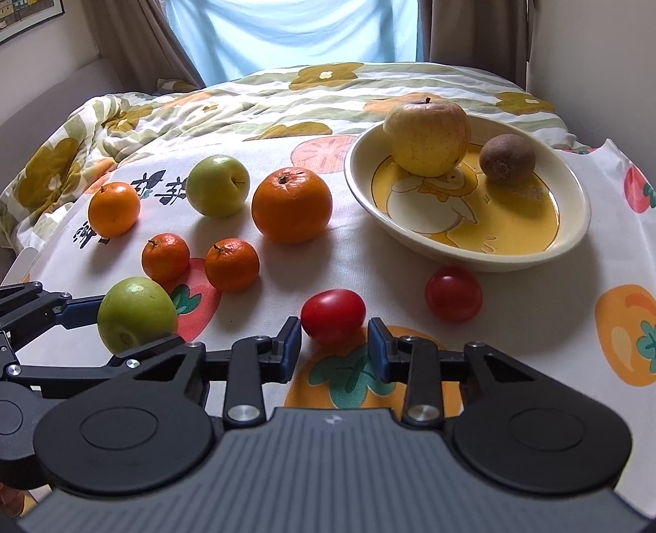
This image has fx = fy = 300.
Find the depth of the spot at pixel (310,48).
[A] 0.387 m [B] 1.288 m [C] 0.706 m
B
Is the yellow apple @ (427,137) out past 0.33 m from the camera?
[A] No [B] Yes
A
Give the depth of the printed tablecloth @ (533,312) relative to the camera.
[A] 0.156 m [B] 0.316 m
A
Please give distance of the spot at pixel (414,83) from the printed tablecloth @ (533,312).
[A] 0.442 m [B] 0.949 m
B
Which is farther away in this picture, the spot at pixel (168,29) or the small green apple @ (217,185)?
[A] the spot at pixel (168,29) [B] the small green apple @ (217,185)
A
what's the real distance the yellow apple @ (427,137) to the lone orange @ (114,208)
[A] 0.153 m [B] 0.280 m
B
